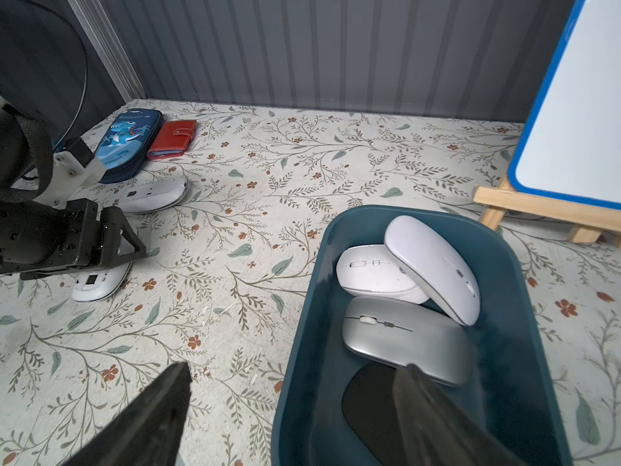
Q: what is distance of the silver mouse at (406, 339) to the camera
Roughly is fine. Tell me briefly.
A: Measured from the camera, the silver mouse at (406, 339) is 0.23 metres away.
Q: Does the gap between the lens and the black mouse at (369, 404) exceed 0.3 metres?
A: No
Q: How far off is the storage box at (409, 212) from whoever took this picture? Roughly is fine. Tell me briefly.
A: The range from the camera to the storage box at (409, 212) is 0.27 metres.
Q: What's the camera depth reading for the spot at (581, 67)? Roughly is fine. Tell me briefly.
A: Measured from the camera, the spot at (581, 67) is 0.20 metres away.
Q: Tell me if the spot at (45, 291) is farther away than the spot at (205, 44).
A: No
